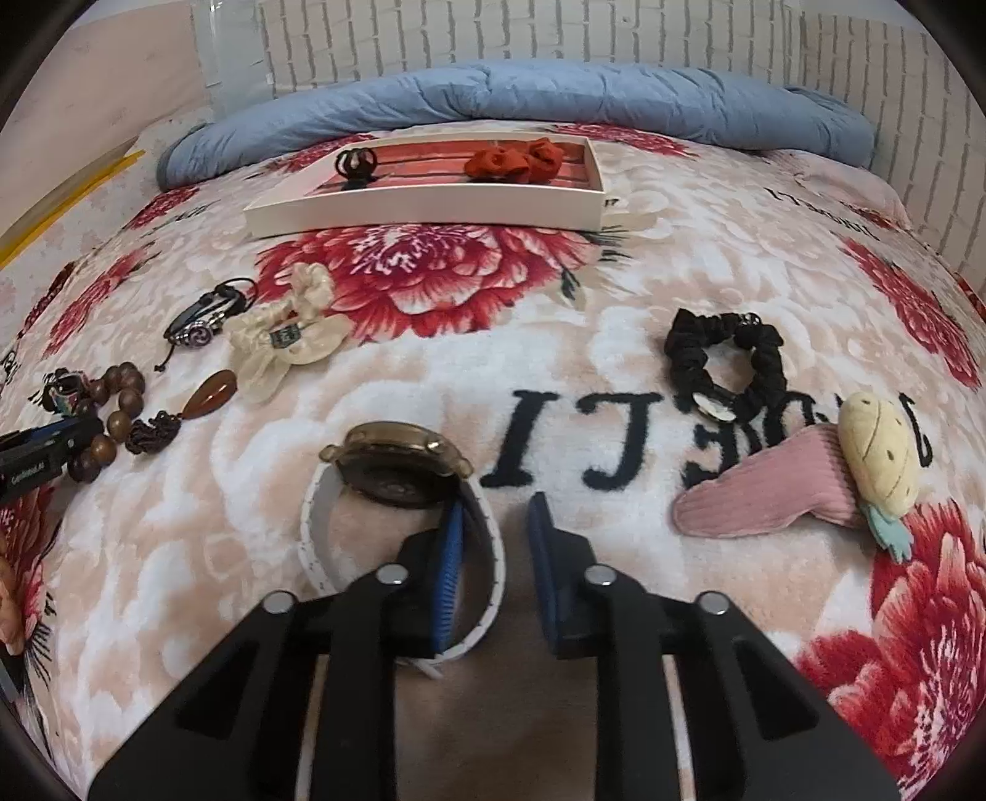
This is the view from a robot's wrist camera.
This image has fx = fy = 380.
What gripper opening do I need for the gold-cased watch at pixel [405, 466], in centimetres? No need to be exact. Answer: Around 4 cm, I'd say.
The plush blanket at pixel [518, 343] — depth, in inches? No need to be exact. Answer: Somewhere near 7 in.
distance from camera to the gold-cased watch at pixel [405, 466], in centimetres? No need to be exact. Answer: The camera is 11 cm from the gold-cased watch at pixel [405, 466].
